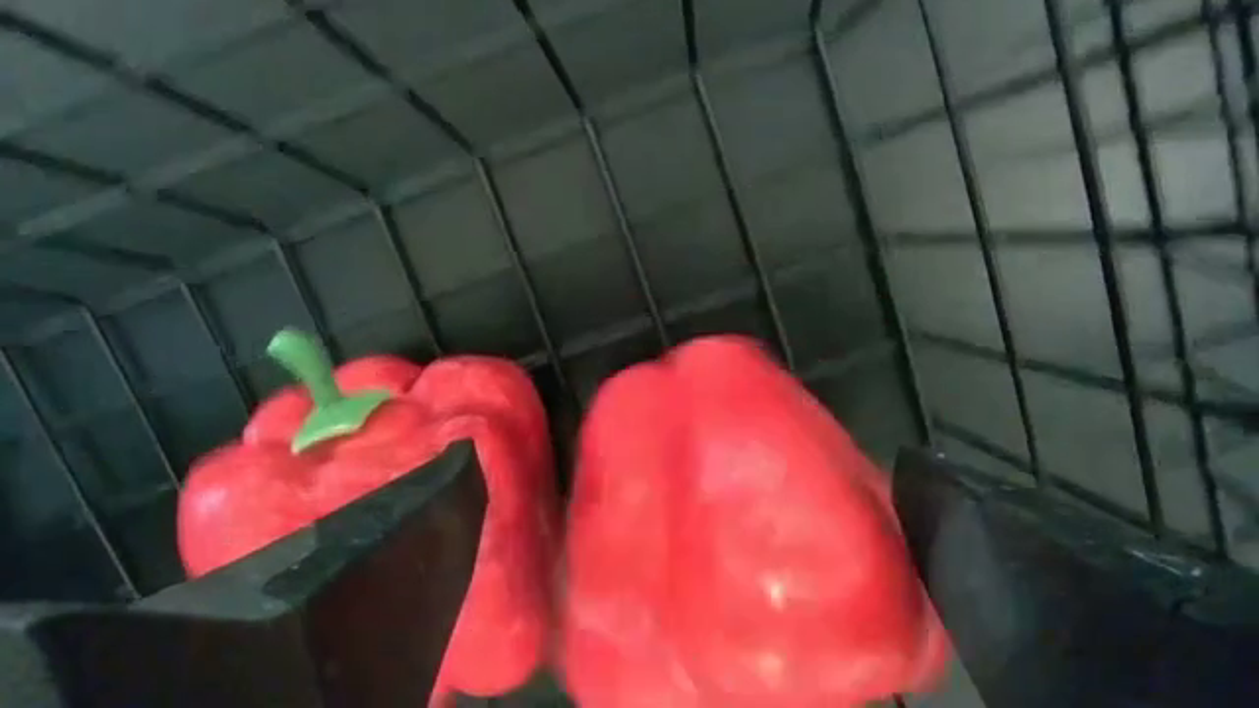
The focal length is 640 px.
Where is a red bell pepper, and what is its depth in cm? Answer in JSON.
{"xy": [744, 602], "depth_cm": 9.2}
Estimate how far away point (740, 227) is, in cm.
15.9
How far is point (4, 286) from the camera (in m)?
0.151
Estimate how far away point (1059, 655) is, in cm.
7.0
